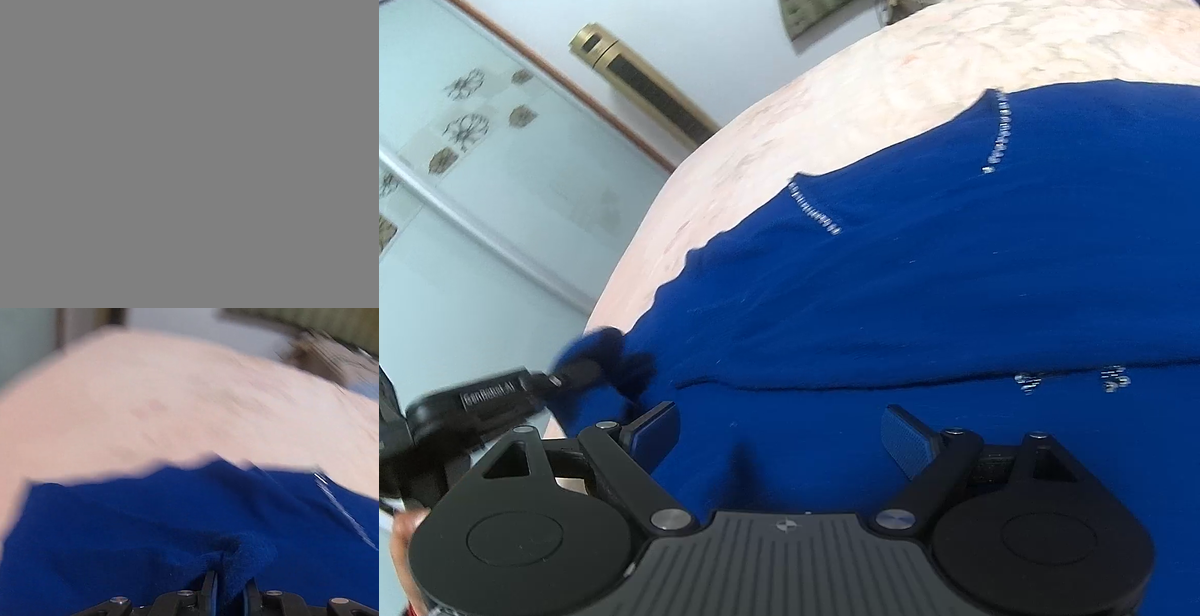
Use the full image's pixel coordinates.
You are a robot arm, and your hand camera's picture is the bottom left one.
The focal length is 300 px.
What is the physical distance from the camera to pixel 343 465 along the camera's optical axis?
340mm

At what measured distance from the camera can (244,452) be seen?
31.9 cm

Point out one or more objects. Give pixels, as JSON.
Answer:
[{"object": "sleeve", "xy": [243, 557]}]

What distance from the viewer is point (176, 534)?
0.681 feet

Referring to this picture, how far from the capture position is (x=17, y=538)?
7.61 inches

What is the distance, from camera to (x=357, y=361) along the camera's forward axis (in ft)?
3.150

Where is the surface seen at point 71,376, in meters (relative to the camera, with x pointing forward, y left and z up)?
(0.394, 0.167, 0.124)

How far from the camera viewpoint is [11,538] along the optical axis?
0.632ft

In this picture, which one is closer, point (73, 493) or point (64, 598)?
point (64, 598)

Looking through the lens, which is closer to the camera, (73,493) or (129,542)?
(129,542)

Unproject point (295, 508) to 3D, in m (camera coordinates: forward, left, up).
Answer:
(0.256, -0.095, -0.041)

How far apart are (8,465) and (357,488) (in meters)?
0.367

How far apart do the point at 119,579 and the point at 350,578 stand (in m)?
0.171

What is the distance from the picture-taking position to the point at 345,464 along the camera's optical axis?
1.124 feet

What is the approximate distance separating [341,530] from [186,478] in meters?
0.151

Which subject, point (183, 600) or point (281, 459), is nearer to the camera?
point (183, 600)

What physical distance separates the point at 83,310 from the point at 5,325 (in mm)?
441

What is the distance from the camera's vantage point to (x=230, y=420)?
1.189 ft
